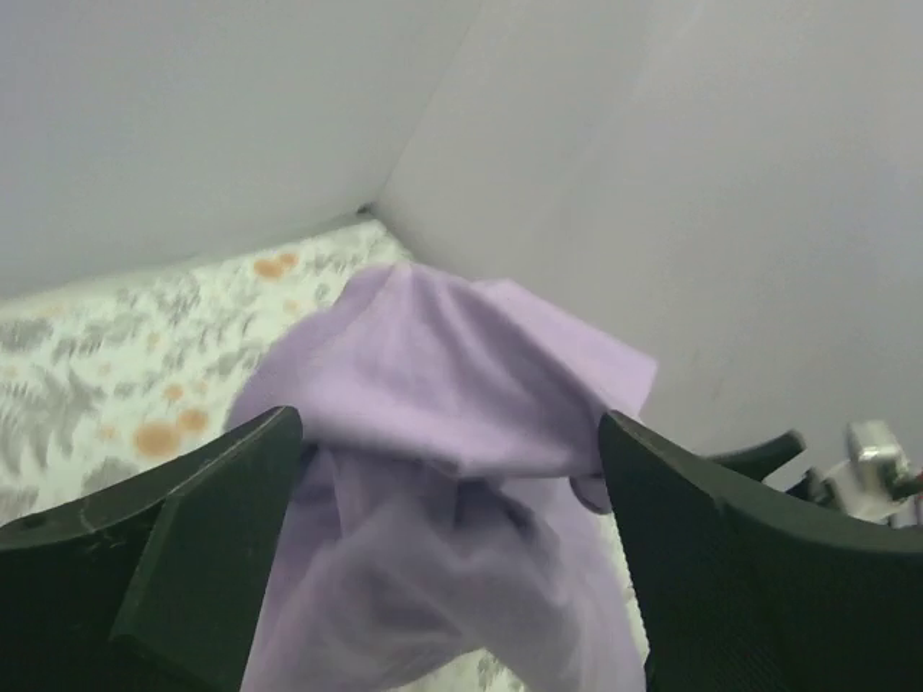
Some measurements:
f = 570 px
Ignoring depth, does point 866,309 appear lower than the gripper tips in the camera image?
No.
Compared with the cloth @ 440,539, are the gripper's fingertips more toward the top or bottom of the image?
Top.
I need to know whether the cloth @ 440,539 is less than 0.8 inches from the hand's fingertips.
No.
